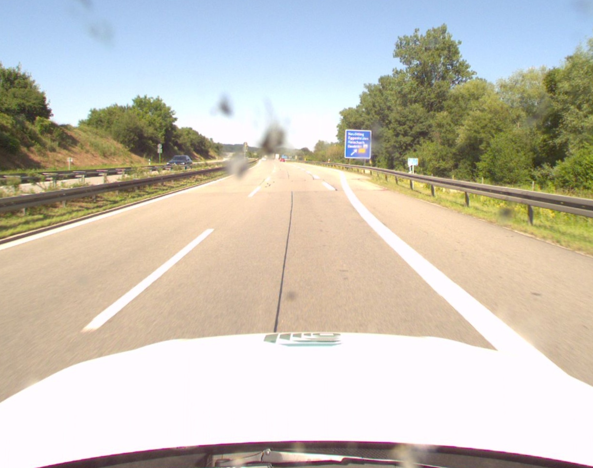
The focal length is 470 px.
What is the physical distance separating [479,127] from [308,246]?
47534 millimetres

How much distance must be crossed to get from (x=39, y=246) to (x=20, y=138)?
147 ft

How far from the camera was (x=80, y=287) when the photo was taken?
19.5 feet

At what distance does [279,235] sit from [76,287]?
4.19 metres

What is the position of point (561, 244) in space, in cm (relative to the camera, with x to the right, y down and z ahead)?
(444, 14, 803)

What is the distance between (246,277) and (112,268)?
7.03 feet

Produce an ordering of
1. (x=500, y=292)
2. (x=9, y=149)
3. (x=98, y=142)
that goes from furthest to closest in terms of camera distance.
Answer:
1. (x=98, y=142)
2. (x=9, y=149)
3. (x=500, y=292)

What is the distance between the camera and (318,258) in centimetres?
723

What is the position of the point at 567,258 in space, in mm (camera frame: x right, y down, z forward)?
(3862, 317, 6863)

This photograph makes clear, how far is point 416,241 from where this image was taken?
27.7 ft

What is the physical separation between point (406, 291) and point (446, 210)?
315 inches

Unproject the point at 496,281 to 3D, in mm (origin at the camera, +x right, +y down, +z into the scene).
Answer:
(2380, 521, 5788)

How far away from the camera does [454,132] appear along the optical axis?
64188 millimetres

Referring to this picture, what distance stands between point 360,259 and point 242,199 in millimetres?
10962

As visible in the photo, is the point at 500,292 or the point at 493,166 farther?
the point at 493,166

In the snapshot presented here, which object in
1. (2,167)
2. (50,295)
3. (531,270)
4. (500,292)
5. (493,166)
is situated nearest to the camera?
(500,292)

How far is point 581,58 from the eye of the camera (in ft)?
109

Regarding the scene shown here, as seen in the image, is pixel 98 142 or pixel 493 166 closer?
pixel 493 166

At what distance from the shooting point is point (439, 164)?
63.4 m

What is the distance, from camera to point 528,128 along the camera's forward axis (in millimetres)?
55393

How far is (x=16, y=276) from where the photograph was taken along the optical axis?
6.74m

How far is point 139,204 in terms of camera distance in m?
16.7

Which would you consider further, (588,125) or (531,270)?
(588,125)
